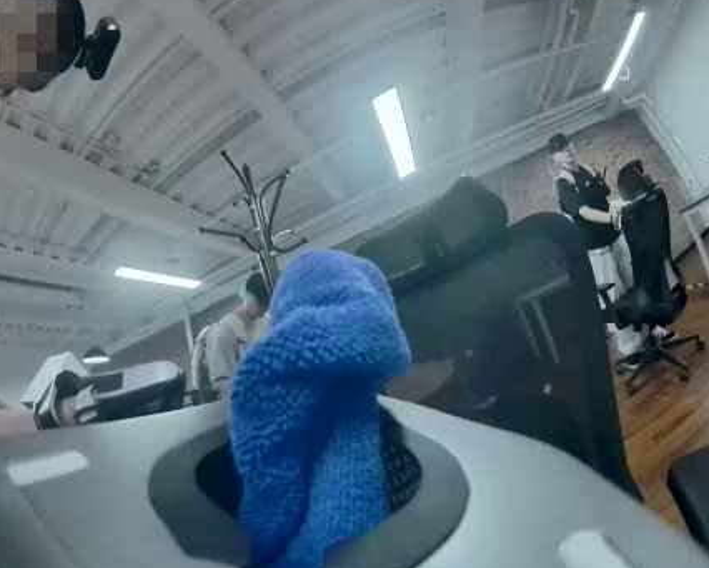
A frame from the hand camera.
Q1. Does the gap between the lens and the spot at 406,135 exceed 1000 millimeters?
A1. Yes

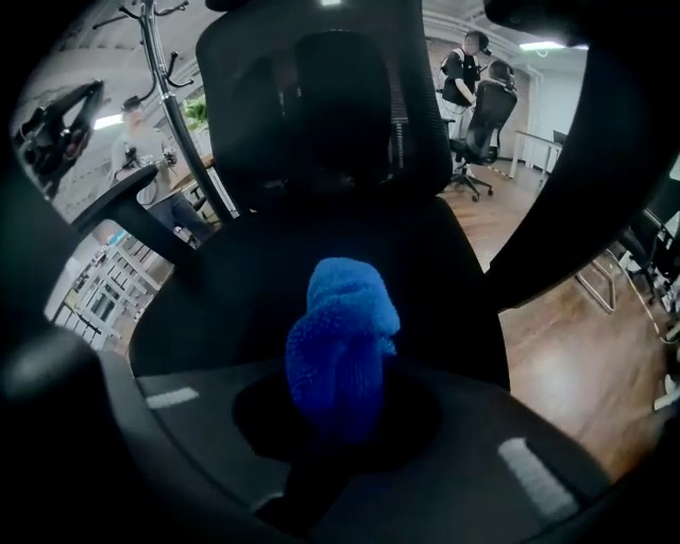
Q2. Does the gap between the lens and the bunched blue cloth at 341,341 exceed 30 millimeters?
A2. Yes

